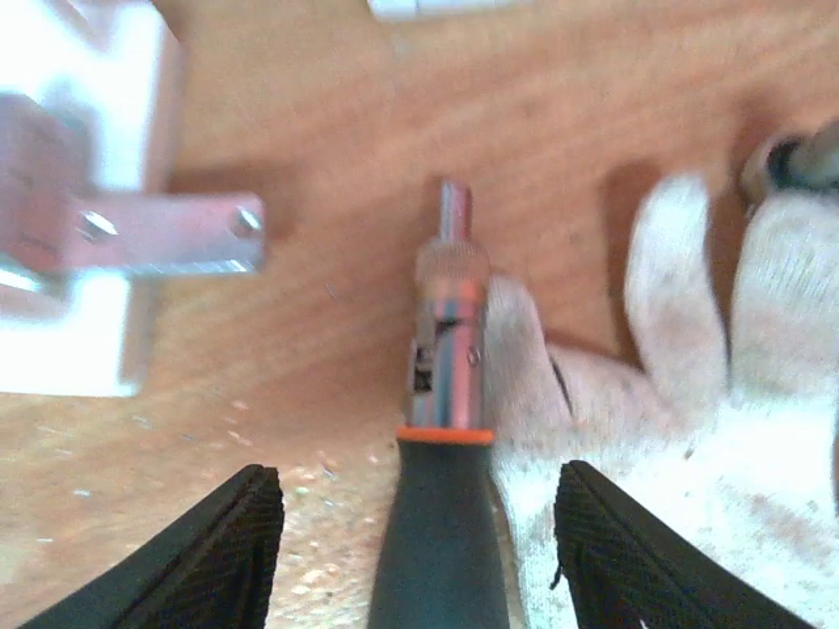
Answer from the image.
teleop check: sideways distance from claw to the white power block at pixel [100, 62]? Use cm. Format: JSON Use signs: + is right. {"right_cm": -9.7}
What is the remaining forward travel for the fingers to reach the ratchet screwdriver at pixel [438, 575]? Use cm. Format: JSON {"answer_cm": 0.9}
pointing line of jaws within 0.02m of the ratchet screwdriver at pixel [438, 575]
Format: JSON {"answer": false}
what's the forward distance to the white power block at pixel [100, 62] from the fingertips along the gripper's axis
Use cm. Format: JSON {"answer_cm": 9.6}
